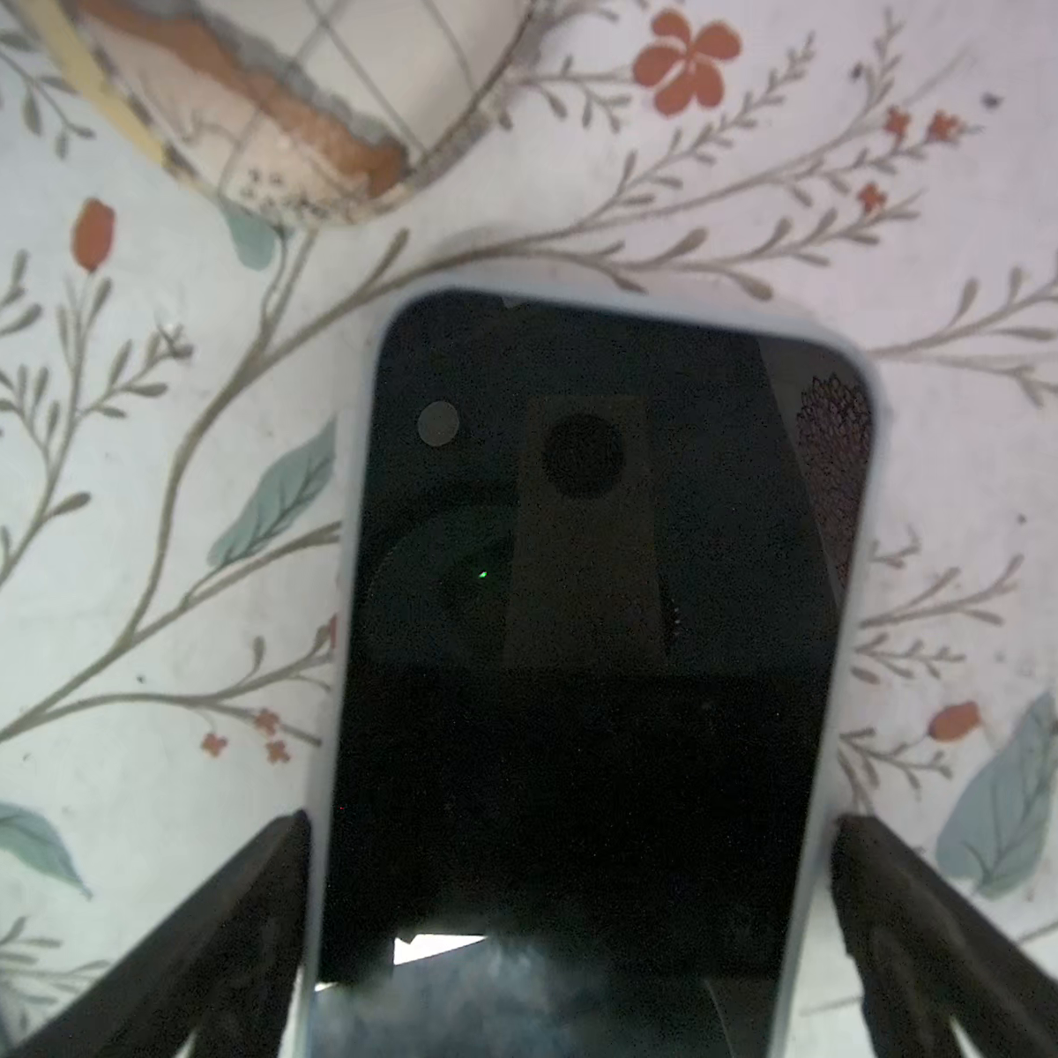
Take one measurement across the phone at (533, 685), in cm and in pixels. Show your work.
Physical span ≈ 7.5 cm
Edges: (345, 662), (826, 723)
Span in the image = √((826 - 345)² + (723 - 662)²) = 485 px
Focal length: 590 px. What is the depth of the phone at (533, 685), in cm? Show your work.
Depth = focal length · physical span / span in the image = 590 · 7.5 / 485 = 9.1 cm
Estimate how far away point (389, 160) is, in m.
0.07
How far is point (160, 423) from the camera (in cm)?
9.4
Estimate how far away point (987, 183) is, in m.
0.09
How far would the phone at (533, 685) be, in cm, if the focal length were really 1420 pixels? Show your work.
Depth = focal length · physical span / span in the image = 1420 · 7.5 / 485 = 22.0 cm
